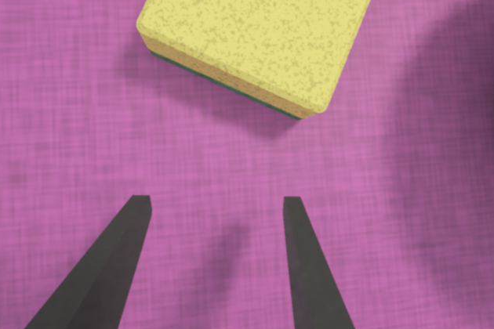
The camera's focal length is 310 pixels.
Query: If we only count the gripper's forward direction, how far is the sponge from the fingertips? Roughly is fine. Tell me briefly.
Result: 0.04 m.
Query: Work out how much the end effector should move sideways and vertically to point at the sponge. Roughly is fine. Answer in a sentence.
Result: The offset is 0.02 m right and 0.06 m up.
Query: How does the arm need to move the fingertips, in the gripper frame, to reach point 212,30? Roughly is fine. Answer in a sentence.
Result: It's 0.00 m left, 0.05 m up and 0.03 m forward.
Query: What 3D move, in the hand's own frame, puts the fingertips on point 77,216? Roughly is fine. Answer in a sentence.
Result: The move is 0.06 m left, 0.02 m down and 0.01 m forward.
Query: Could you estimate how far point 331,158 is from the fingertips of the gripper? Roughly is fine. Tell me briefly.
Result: 0.06 m.
